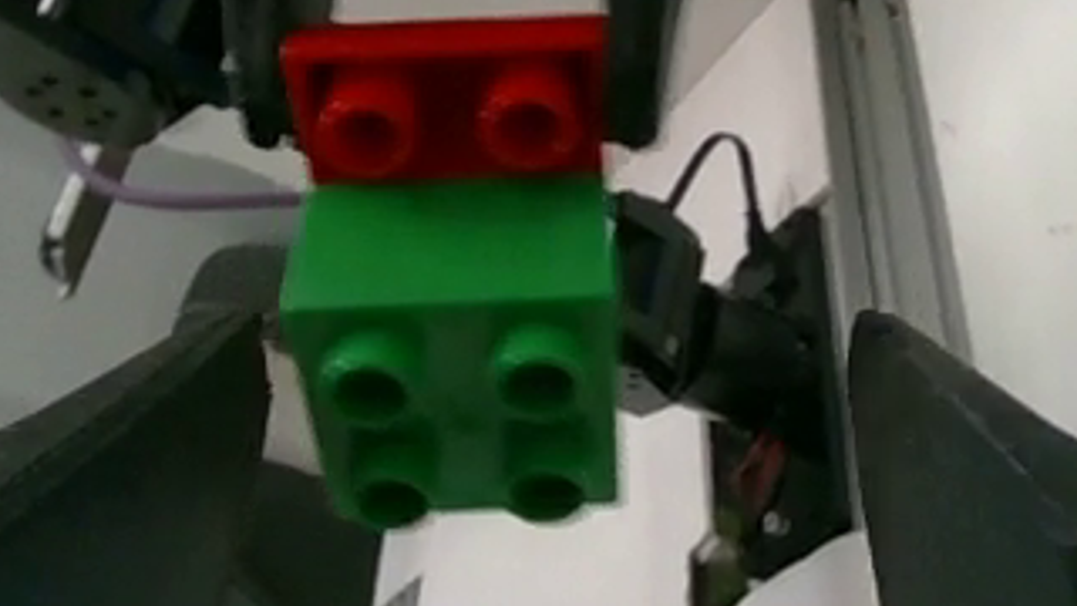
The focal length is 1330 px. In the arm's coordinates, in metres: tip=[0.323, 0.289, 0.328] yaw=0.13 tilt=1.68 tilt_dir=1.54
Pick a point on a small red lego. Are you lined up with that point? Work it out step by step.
Small red lego: pixel (398, 102)
Spot straight below the gripper: below the image
Gap right in the image ~ 0.019 m
Gap up in the image ~ 0.001 m
Image right, in the arm's axes = (cos(yaw), sin(yaw)) = (cos(0.13), sin(0.13)) = (0.992, 0.130)
Image up, in the arm's axes = (-sin(yaw), cos(yaw)) = (-0.130, 0.992)
Move = gap right * image right + gap up * image up = 0.019 * (0.992, 0.130) + 0.001 * (-0.130, 0.992) = (0.019, 0.003) m
New position = tip + move = (0.323, 0.289) + (0.019, 0.003) = (0.342, 0.292) m
Distance to move = sqrt(0.019**2 + 0.003**2) = 0.019 m
Lined up (within 0.02 m)? 0.019 < 0.02, so yes
